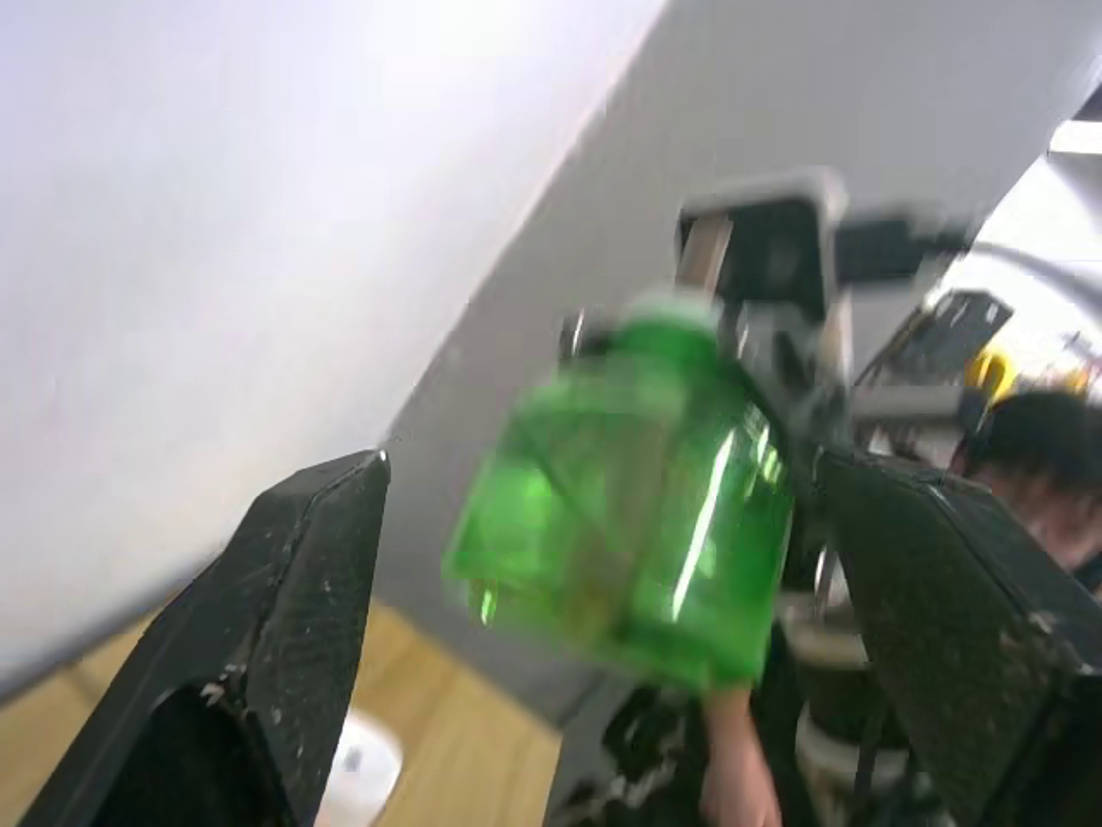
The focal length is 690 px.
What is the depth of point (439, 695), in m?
0.511
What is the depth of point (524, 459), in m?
0.106
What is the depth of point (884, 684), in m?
0.079
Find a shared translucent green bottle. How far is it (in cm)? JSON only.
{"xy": [622, 533], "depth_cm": 9.7}
